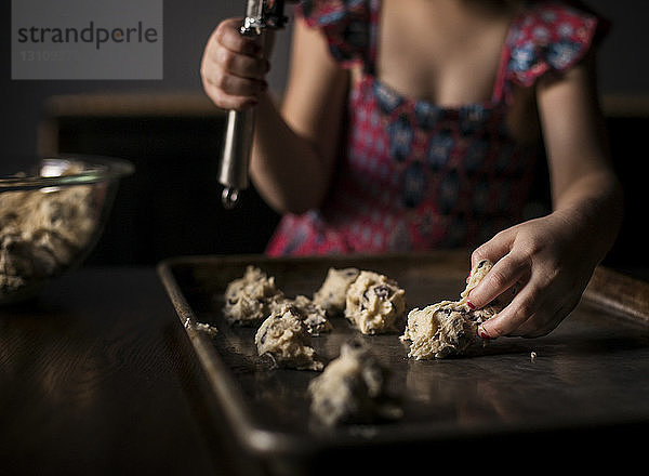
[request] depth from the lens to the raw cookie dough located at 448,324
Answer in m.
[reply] 0.835 m
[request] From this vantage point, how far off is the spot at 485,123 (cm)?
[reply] 122.4 cm
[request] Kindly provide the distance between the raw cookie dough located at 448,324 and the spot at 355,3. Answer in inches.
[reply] 20.2 in
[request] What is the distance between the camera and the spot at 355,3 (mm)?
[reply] 1248 mm
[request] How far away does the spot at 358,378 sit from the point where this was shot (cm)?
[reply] 68.7 cm
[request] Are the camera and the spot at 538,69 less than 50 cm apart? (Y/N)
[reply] N
